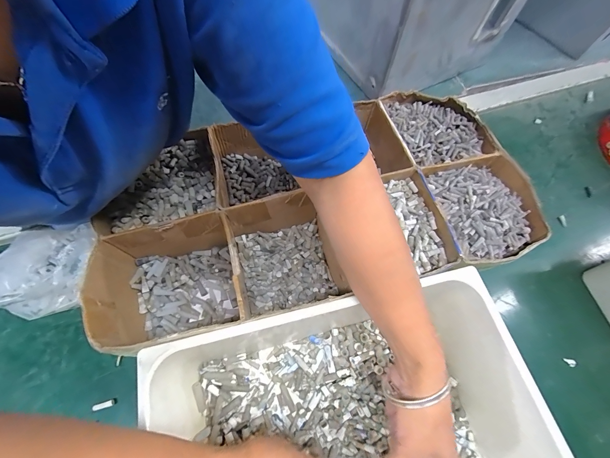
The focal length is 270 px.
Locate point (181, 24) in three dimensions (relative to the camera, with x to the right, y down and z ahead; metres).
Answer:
(-0.073, -0.122, 0.162)

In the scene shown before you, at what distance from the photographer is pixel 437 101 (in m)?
0.415

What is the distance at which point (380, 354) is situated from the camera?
0.353 meters

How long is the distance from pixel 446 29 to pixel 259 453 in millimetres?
648

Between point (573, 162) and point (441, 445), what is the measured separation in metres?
0.554

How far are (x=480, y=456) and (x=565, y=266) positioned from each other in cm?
33.0

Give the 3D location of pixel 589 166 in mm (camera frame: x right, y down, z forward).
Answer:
(509, -112, 487)

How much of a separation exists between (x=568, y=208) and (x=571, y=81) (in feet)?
0.981

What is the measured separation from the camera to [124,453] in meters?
0.189

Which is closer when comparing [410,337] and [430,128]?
[410,337]

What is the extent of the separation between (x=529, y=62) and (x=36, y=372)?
1015mm

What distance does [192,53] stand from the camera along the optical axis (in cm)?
17.9

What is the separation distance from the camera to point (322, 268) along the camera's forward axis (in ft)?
1.265

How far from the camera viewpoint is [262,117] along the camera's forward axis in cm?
19.5

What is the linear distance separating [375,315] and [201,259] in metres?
0.252

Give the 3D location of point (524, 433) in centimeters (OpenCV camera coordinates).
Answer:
(21.7, 20.2, 26.9)

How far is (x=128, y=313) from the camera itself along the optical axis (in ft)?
1.056

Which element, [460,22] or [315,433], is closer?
[315,433]

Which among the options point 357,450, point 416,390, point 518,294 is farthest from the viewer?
point 518,294

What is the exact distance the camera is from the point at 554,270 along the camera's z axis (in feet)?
1.484

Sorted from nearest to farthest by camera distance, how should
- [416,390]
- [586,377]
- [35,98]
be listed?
[35,98]
[416,390]
[586,377]

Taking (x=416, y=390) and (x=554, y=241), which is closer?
(x=416, y=390)

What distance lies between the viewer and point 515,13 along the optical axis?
522 millimetres
